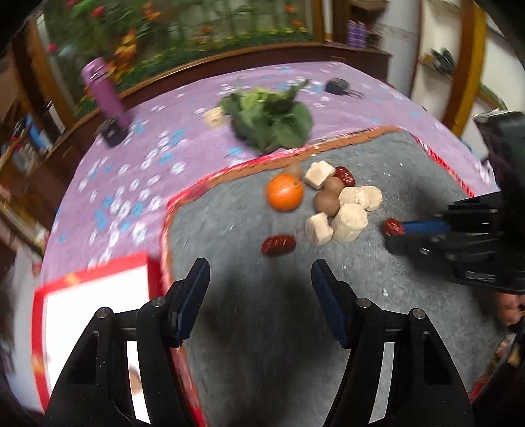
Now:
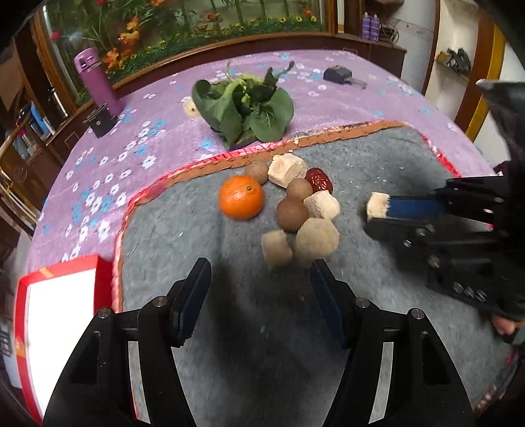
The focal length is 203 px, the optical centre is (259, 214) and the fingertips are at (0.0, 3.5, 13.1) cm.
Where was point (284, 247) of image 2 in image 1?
[329, 227]
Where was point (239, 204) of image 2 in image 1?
[287, 197]
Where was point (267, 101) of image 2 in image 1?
[288, 113]
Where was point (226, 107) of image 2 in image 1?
[258, 118]
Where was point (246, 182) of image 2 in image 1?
[291, 178]
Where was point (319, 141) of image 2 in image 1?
[335, 146]
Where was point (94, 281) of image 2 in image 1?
[147, 278]
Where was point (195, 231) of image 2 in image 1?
[247, 222]
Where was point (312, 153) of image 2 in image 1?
[331, 156]
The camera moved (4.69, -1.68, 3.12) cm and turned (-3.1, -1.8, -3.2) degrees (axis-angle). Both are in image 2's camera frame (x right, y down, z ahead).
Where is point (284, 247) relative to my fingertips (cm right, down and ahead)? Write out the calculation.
In image 1: (329, 227)
Lens distortion: small
Without the rotation = (329, 227) rotated by (3.1, 1.8, 3.2) degrees = (335, 220)
Parallax in x = 335 - 284 = 51 px
Pixels from centre = 335 - 259 = 76 px
Depth = (focal length × move right - pixels from centre × move ahead) / parallax = (203 × 4.69 - 76 × 3.12) / 51 = (952.07 - 237.12) / 51 = 714.95 / 51 = 14.0 cm
Right of the camera = (x - centre x) × depth / focal length = (284 - 259) × 14.0 / 203 = 1.7 cm
Down from the camera = (y - centre y) × depth / focal length = (247 - 214) × 14.0 / 203 = 2.3 cm
From the fingertips = (right, down, depth) - fingertips = (1.7, 2.3, 14.0) - (0.0, 3.5, 13.1) = (1.7, -1.2, 0.9) cm
Would closing now pinch that exact spot? maybe
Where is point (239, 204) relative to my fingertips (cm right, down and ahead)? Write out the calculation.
In image 1: (287, 197)
Lens distortion: small
Without the rotation = (287, 197) rotated by (3.1, 1.8, 3.2) degrees = (295, 188)
Parallax in x = 295 - 239 = 56 px
Pixels from centre = 295 - 259 = 36 px
Depth = (focal length × move right - pixels from centre × move ahead) / parallax = (203 × 4.69 - 36 × 3.12) / 56 = (952.07 - 112.32) / 56 = 839.75 / 56 = 15.0 cm
Right of the camera = (x - centre x) × depth / focal length = (239 - 259) × 15.0 / 203 = -1.5 cm
Down from the camera = (y - centre y) × depth / focal length = (204 - 214) × 15.0 / 203 = -0.7 cm
From the fingertips = (right, down, depth) - fingertips = (-1.5, -0.7, 15.0) - (0.0, 3.5, 13.1) = (-1.5, -4.2, 1.9) cm
Would closing now pinch that exact spot? no
